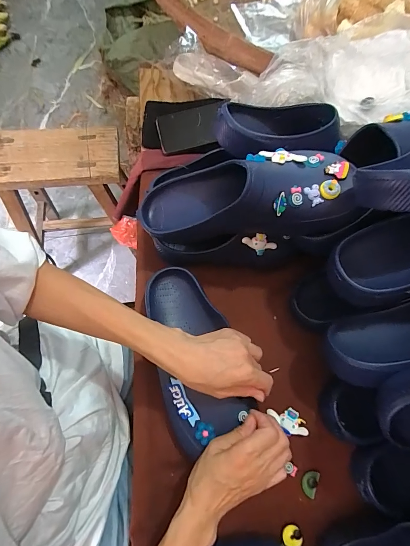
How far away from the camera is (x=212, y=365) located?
13.22 inches

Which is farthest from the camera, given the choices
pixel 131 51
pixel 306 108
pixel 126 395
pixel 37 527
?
pixel 131 51

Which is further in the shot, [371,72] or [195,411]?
[371,72]

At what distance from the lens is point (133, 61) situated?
145.6cm

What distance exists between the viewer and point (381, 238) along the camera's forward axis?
378 mm

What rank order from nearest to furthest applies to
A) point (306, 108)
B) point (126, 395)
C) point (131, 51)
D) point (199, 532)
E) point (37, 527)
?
1. point (199, 532)
2. point (37, 527)
3. point (306, 108)
4. point (126, 395)
5. point (131, 51)

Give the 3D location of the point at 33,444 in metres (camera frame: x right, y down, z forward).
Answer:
(-0.157, 0.156, 0.280)

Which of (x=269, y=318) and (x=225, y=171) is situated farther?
(x=269, y=318)

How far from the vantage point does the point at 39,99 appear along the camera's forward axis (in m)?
1.627

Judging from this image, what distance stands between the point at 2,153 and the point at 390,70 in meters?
0.851

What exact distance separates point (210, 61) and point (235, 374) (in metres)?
0.589

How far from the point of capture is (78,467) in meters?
0.397

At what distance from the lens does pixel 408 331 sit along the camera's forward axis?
1.350 ft

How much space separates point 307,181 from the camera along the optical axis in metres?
0.382

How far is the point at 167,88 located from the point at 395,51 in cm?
43.8

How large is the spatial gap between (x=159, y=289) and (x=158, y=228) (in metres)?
0.093

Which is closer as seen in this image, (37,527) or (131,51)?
(37,527)

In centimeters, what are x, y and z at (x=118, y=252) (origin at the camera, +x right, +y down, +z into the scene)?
(-35.5, -8.6, 126.3)

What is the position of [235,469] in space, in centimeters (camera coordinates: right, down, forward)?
(3.2, 21.0, 32.8)

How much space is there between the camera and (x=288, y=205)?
37.6 cm

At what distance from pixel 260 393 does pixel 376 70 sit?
1.714 feet

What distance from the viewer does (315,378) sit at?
0.477 m

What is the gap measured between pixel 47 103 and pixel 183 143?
143.8cm
